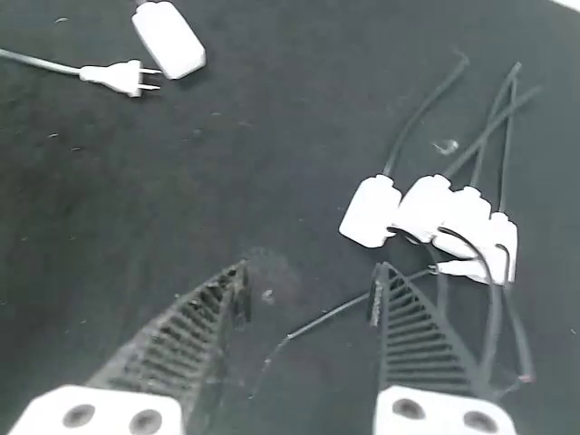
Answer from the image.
Measured from the camera, the closer of the spot at pixel 524,123 and the spot at pixel 117,186 is the spot at pixel 117,186.
In the depth comparison of the spot at pixel 162,410 and the spot at pixel 309,239, the closer one is the spot at pixel 162,410.
The camera depth at the spot at pixel 537,401 is 337 mm.
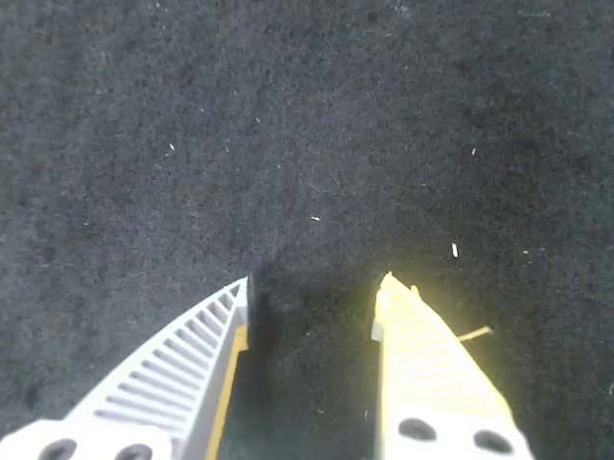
Measured from the camera, the closer of the spot at pixel 231,297 and the spot at pixel 452,325 is the spot at pixel 231,297.
The camera depth at the spot at pixel 77,252 is 121 mm.
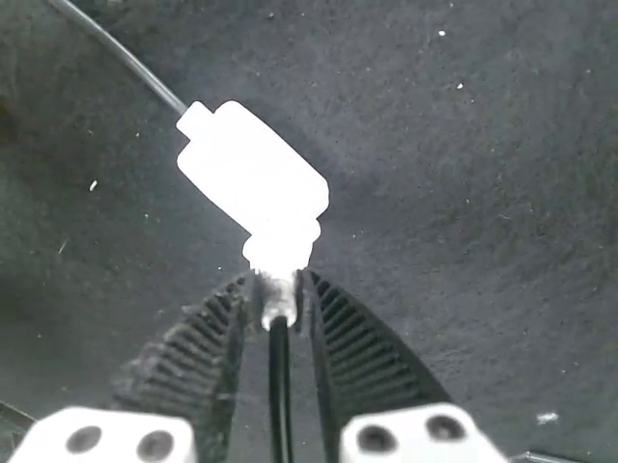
Measured from the camera, the closer of the spot at pixel 63,285 and the spot at pixel 568,204 is the spot at pixel 568,204.
The camera depth at the spot at pixel 536,21 is 137 mm.
